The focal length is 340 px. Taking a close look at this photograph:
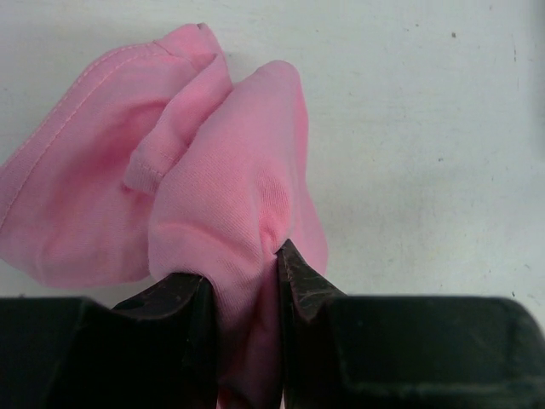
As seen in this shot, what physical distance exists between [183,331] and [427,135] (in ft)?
1.218

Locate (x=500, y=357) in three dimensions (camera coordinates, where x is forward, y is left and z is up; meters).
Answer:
(0.031, -0.022, -0.014)

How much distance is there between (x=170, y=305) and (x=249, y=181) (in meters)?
0.063

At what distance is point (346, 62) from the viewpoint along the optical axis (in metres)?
0.318

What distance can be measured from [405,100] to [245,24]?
18.5 centimetres

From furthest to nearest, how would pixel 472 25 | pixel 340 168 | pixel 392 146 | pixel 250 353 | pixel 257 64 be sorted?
pixel 472 25, pixel 392 146, pixel 340 168, pixel 257 64, pixel 250 353

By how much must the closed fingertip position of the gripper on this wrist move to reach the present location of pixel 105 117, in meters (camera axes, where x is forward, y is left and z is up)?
(0.065, 0.099, 0.075)

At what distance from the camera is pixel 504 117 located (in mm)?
416

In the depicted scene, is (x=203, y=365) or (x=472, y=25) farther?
(x=472, y=25)

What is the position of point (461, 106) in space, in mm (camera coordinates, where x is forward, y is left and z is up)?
(385, -228, 117)

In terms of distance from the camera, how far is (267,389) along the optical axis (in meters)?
0.108

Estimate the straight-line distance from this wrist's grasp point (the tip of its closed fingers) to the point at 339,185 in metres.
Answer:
0.195

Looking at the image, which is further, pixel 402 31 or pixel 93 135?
pixel 402 31

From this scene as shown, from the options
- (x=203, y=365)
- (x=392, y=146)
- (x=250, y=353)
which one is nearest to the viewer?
(x=203, y=365)

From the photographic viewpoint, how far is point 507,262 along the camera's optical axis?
439mm

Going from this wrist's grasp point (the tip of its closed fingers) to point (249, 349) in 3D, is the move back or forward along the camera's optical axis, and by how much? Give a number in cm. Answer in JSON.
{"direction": "back", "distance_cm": 3.5}

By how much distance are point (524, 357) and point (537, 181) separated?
21.59 inches

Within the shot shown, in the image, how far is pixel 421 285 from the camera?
380 millimetres

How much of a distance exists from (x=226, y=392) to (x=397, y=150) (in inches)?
12.08

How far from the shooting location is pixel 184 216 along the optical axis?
0.116 m

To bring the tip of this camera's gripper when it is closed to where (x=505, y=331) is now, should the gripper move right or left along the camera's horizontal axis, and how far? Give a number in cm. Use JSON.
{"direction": "right", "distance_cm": 2.9}

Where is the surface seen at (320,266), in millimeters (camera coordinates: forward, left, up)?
(312, -51, -54)

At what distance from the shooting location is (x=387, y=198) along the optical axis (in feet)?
1.151

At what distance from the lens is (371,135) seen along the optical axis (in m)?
0.337

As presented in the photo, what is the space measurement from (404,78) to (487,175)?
0.172 meters

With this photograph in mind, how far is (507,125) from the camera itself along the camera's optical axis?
0.420m
